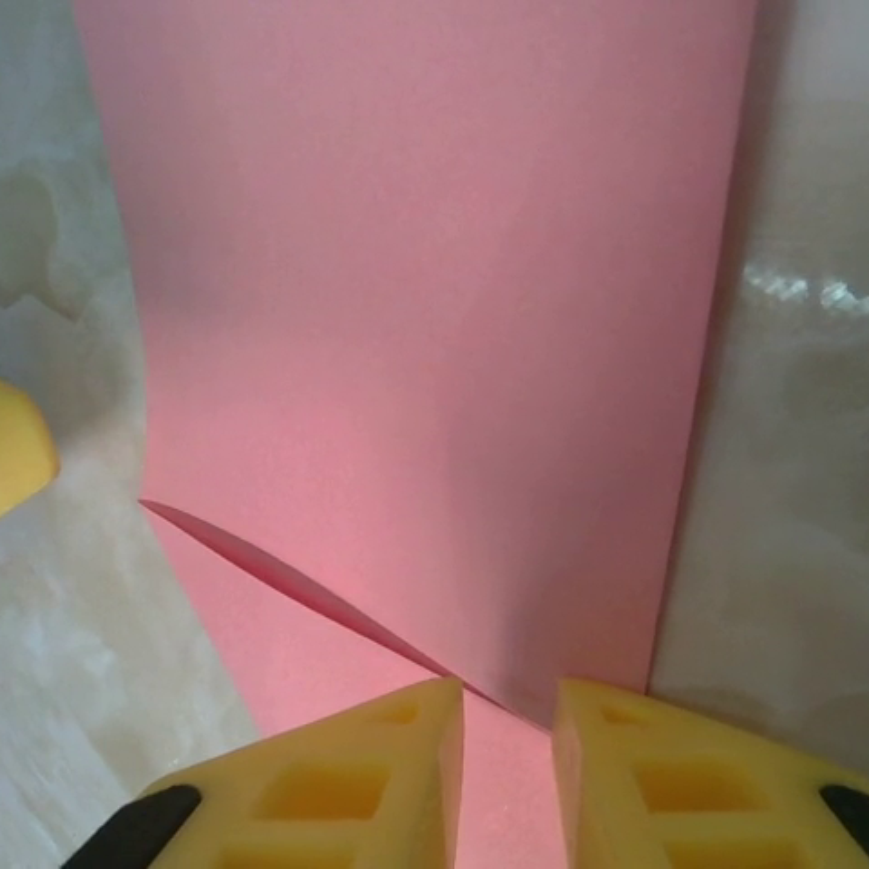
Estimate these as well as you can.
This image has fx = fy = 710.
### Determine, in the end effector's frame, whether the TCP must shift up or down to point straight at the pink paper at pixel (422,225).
Up.

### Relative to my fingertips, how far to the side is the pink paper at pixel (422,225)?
1.1 cm to the left.

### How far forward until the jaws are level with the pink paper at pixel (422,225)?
Around 2.1 cm.

